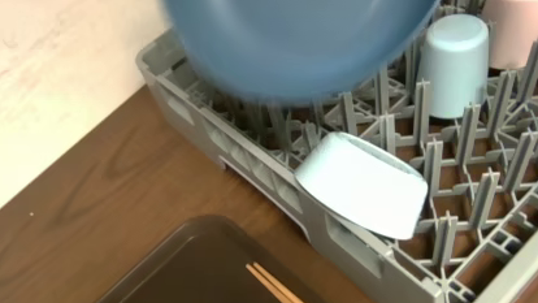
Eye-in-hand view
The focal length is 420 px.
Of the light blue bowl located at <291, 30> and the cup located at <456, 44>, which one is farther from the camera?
The cup, by depth.
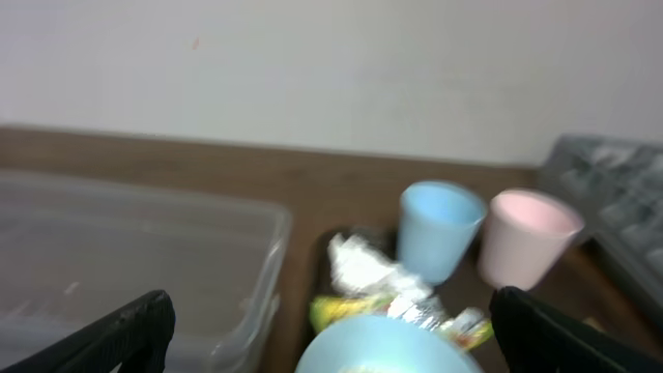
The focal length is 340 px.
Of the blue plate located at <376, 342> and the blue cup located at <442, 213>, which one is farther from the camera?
The blue cup, by depth.
